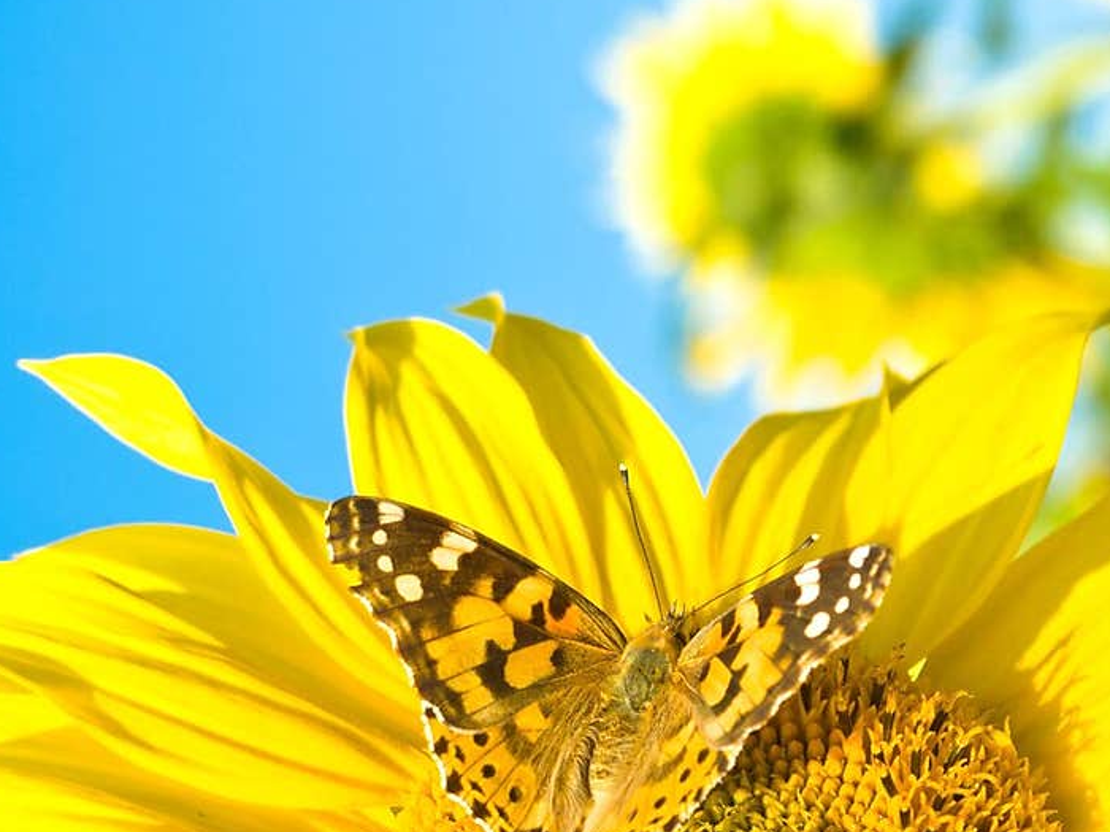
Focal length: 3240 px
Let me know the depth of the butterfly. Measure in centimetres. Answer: Roughly 31.7 cm from the viewpoint.
